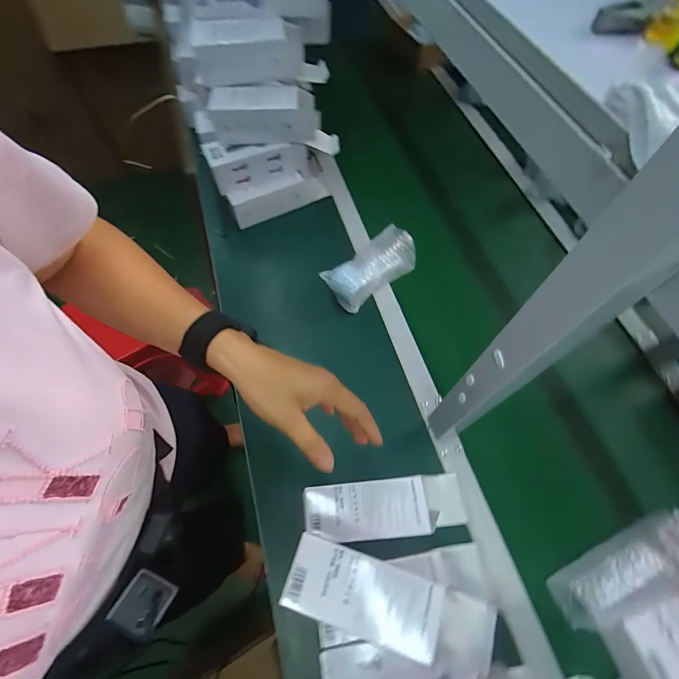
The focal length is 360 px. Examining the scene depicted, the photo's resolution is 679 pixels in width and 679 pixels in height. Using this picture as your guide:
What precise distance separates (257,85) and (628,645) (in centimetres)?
99.1

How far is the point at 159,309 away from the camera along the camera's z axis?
33.3cm

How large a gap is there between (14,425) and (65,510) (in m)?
0.06

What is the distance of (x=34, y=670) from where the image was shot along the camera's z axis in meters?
0.18

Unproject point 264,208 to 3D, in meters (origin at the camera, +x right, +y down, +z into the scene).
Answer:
(-0.165, -0.286, 0.790)

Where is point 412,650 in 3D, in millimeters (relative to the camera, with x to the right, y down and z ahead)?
(72, 309, 358)

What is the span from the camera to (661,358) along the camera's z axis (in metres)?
0.64

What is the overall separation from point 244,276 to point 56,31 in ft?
3.95

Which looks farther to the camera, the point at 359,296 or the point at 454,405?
the point at 359,296

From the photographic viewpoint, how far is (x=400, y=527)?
47.0 cm

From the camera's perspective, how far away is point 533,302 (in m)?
0.29

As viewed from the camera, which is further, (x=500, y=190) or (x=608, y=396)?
(x=500, y=190)

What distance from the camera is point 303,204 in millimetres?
817

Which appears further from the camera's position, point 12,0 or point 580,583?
point 12,0

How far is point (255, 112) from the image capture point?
0.66 meters

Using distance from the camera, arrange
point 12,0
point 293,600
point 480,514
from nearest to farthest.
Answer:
point 293,600
point 480,514
point 12,0

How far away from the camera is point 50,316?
20.2 centimetres

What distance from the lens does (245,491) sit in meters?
1.25

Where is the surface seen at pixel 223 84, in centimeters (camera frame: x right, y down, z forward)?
(-21.5, -47.4, 67.0)

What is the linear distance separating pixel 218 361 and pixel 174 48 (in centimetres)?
91.5

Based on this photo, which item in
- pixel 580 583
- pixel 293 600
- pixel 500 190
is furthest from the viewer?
pixel 500 190

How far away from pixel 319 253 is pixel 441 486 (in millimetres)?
536

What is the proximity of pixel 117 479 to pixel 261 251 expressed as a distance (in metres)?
0.66
